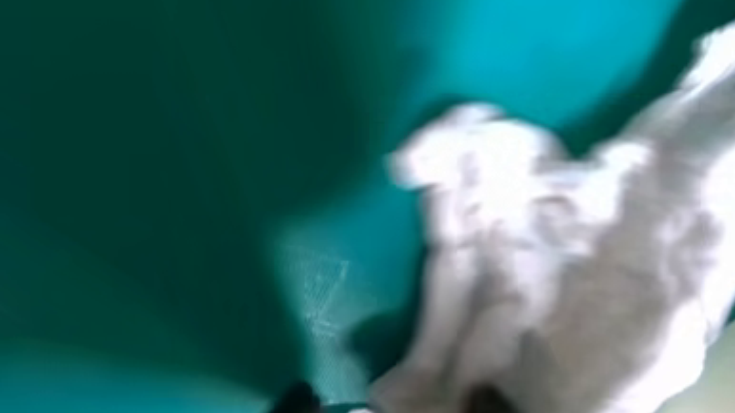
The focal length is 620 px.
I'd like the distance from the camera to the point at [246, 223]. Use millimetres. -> 86 millimetres.
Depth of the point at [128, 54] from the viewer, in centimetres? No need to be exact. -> 7 centimetres.
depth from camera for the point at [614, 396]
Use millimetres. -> 85 millimetres.
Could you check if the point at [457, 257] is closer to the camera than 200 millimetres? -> Yes.
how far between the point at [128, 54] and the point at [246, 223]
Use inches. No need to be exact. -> 1 inch.
